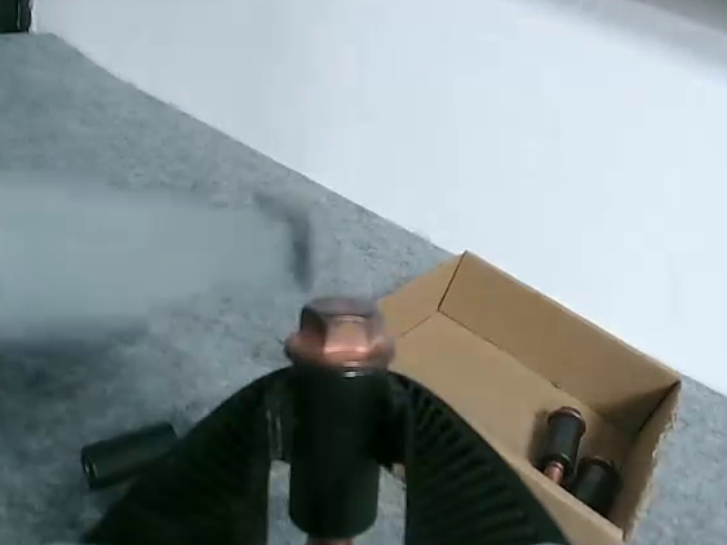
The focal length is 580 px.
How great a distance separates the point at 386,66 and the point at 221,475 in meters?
0.434

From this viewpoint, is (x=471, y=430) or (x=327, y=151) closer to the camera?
(x=471, y=430)

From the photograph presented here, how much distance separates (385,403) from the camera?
114 mm

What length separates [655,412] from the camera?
1.113ft

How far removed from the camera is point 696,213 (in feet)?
1.316

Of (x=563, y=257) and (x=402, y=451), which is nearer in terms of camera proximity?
(x=402, y=451)

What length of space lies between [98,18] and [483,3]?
40.6 centimetres

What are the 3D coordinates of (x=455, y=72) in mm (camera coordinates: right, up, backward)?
(70, 153, -447)

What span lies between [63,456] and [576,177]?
0.369 meters

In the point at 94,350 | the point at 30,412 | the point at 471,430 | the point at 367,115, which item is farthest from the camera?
the point at 367,115

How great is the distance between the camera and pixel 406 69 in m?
0.464

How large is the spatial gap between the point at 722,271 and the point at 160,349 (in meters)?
0.373

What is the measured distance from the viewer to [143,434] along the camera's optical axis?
9.35 inches

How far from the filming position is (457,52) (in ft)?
1.445

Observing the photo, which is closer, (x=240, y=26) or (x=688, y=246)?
(x=688, y=246)

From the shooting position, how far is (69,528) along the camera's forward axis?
0.695 ft

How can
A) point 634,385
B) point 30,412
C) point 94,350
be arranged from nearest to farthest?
point 30,412
point 94,350
point 634,385

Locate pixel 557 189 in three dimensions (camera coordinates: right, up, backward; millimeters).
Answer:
(147, 63, -441)

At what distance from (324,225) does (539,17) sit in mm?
219

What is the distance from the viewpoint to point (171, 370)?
291 mm

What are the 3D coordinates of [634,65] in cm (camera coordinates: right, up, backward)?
(18.1, 13.8, -38.8)

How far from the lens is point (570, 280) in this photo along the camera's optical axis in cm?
46.1

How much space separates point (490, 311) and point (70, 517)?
0.872 ft
